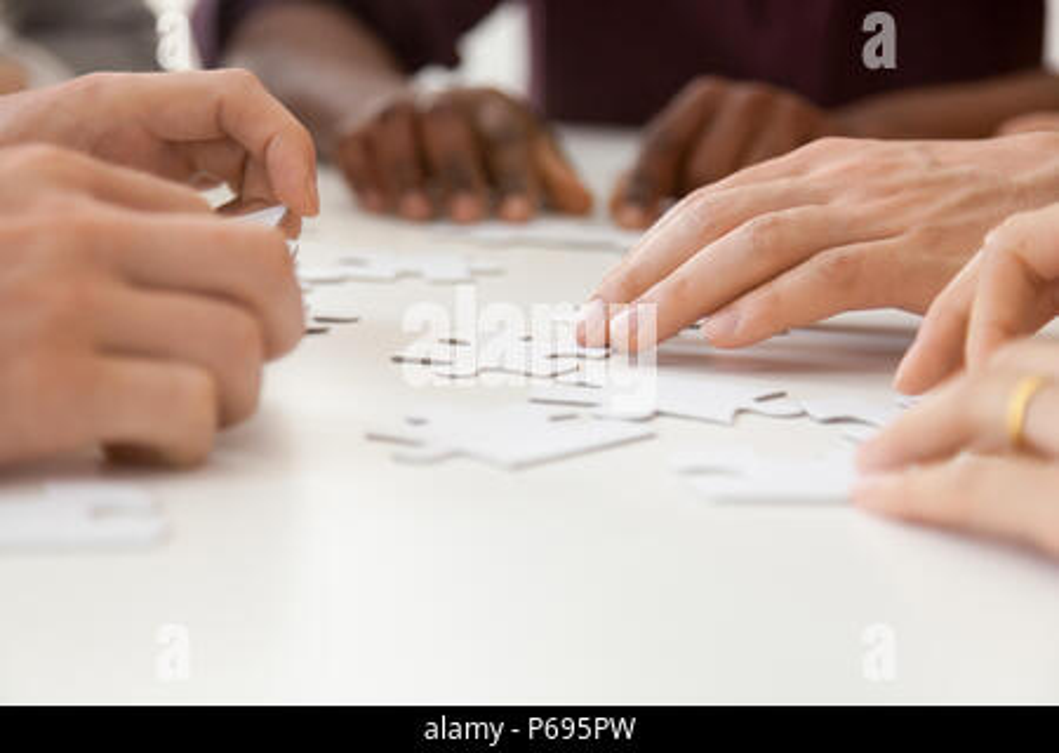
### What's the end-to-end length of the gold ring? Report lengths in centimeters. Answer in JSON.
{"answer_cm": 1.8}

